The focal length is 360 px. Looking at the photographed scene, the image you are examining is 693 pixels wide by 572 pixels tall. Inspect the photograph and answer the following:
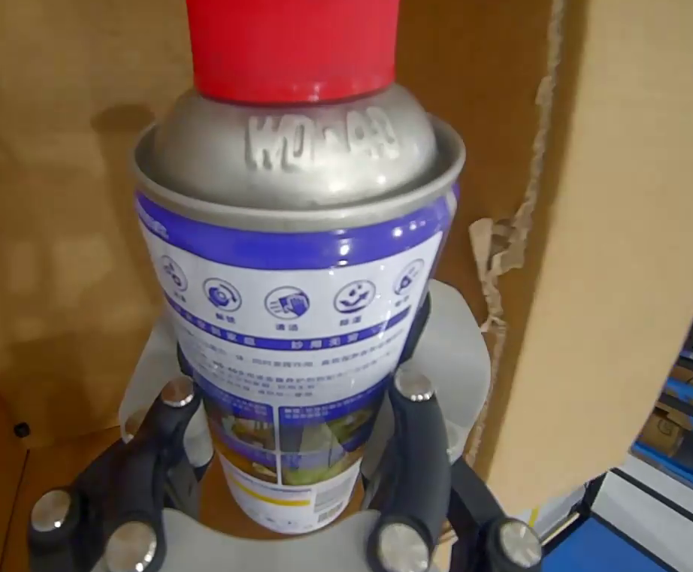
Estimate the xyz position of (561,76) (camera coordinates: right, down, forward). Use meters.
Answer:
(0.066, -0.064, 0.120)

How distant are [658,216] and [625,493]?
378.8 cm

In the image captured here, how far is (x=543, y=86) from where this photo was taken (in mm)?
122

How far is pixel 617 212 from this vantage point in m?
0.149

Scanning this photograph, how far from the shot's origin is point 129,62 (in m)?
0.170

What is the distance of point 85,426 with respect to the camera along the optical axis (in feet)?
0.684

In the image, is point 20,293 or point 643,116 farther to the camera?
point 20,293

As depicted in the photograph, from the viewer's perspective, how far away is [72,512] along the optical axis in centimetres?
5.8

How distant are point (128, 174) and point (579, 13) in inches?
8.02

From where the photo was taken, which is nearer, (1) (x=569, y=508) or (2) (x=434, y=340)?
(2) (x=434, y=340)

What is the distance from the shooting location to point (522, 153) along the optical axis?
13.1cm

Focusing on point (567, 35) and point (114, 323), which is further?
point (114, 323)

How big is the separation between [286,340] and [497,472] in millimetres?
160

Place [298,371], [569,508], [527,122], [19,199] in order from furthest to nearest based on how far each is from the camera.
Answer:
[569,508]
[19,199]
[527,122]
[298,371]

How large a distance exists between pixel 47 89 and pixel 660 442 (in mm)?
3629

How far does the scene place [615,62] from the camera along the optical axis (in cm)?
12.4

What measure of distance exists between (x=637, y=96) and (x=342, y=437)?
0.495ft

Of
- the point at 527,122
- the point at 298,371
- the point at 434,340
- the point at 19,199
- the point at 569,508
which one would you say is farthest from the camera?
the point at 569,508

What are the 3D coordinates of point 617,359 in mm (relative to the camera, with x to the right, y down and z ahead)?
(129, 36, 187)

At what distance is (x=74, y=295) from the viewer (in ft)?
0.603

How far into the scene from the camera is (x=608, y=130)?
132mm

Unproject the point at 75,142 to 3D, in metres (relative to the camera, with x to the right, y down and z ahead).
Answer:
(-0.141, -0.076, 0.165)

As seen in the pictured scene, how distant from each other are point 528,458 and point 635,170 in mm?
135
